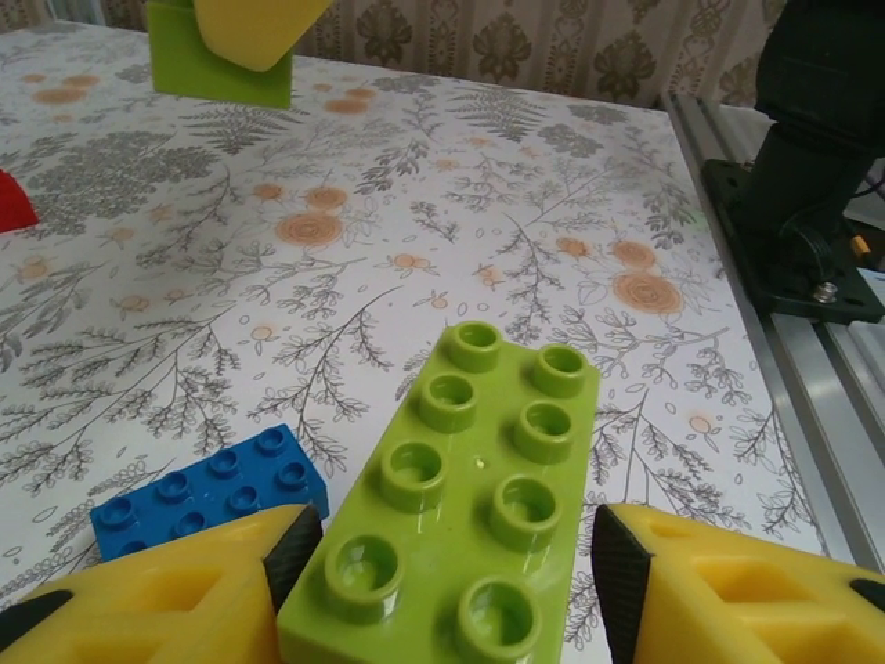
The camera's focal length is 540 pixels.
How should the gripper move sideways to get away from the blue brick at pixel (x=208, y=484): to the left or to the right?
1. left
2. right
2. right

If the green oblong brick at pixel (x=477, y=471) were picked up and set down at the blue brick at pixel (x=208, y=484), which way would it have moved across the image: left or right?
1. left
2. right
1. left

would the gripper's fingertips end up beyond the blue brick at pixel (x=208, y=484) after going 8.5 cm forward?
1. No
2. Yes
2. Yes

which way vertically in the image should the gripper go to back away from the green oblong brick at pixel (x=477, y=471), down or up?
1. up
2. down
2. down

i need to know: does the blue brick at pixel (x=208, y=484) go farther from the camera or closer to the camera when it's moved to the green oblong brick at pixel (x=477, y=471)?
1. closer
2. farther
1. closer

